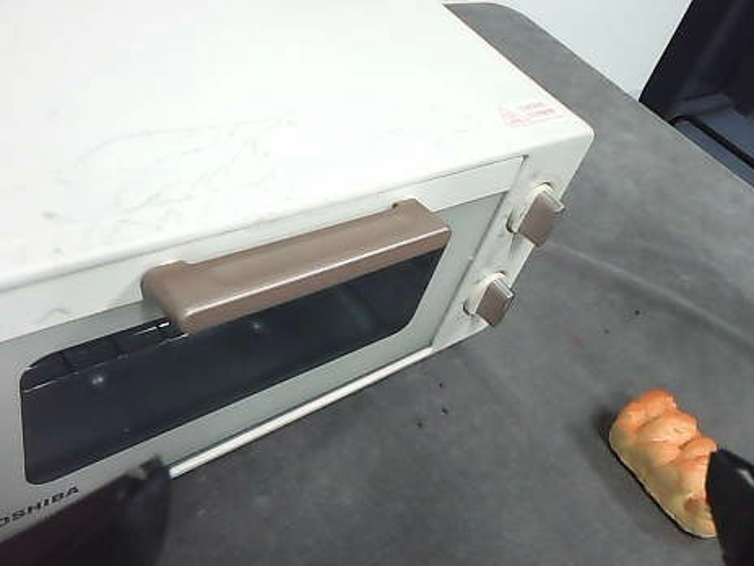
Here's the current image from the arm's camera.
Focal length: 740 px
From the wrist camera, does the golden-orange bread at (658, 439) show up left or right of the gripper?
right

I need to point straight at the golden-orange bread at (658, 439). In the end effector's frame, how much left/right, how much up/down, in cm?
right by 15.1, down by 20.2

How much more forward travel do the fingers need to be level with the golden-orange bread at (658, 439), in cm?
34.4

